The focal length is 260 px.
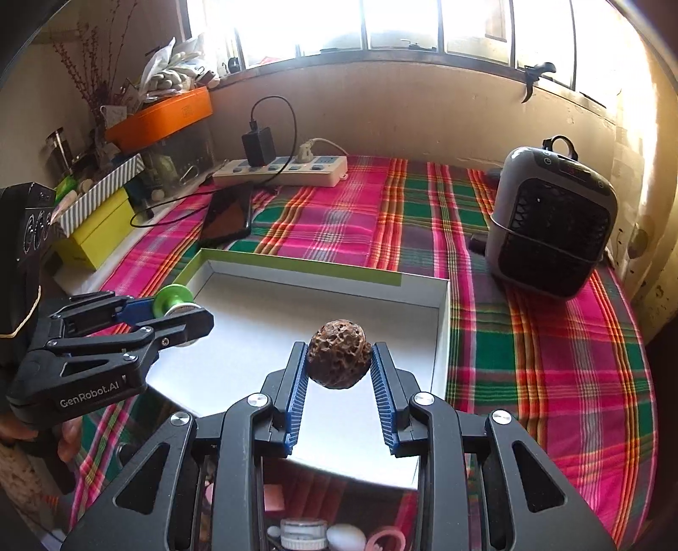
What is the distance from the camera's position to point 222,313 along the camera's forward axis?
0.753ft

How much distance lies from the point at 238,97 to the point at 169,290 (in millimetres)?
527

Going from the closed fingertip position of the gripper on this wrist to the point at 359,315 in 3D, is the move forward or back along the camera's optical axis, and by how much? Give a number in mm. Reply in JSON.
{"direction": "forward", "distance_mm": 85}

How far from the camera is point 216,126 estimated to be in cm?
50.6

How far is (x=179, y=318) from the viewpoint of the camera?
13.7 cm

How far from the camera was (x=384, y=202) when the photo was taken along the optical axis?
33.8 centimetres

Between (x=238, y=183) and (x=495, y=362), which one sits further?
(x=238, y=183)

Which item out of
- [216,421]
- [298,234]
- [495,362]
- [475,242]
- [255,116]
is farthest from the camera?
[255,116]

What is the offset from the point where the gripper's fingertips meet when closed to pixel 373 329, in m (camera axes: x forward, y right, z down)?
(0.074, 0.028, -0.001)

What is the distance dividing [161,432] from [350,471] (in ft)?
0.407

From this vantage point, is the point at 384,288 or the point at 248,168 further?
the point at 248,168

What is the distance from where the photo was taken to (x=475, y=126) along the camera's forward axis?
14.61 inches

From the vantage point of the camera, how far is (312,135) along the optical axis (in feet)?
1.600

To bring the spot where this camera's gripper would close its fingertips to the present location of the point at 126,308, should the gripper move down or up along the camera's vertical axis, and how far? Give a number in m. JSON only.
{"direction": "up", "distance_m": 0.019}

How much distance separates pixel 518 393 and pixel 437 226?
0.208 metres

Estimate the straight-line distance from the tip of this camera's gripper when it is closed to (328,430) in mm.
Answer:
66

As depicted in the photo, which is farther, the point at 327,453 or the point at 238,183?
the point at 238,183

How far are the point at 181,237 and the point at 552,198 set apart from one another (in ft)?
1.461

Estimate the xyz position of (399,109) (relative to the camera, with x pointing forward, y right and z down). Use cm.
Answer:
(40.2, 11.8, -33.1)

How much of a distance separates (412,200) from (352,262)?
153mm

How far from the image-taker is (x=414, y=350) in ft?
0.613

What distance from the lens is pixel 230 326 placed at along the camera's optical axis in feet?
0.719

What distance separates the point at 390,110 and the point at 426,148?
4.03 inches

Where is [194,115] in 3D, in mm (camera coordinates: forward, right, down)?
(411, -306, -362)

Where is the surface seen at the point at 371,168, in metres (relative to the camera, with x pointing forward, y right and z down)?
(0.424, 0.060, -0.205)

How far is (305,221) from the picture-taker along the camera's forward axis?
0.320m

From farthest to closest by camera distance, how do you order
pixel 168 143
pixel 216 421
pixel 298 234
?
pixel 168 143
pixel 298 234
pixel 216 421
